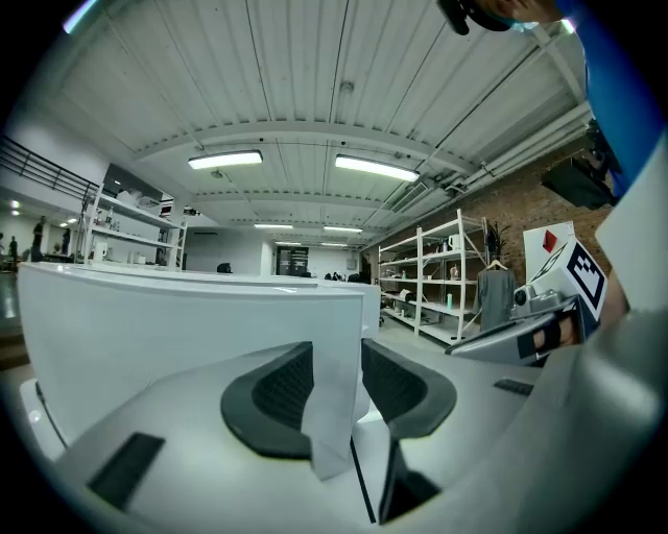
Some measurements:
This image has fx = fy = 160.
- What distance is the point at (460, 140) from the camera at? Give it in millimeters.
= 1499
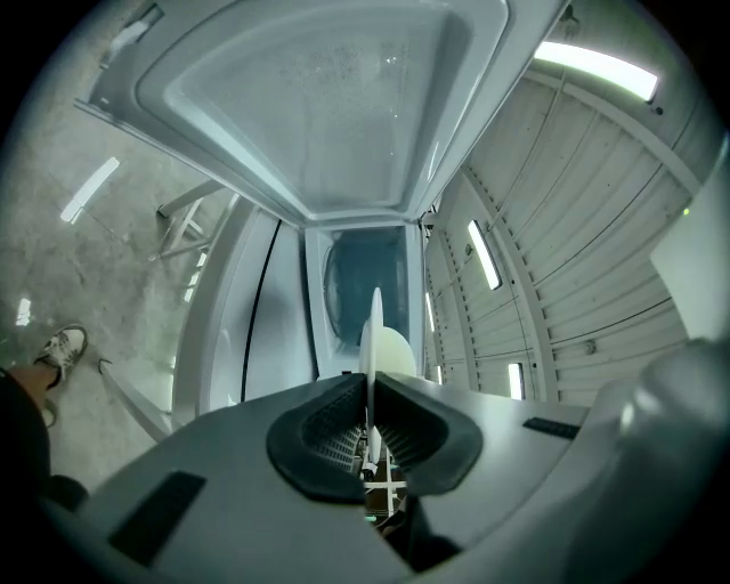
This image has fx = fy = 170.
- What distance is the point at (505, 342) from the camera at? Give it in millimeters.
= 2216
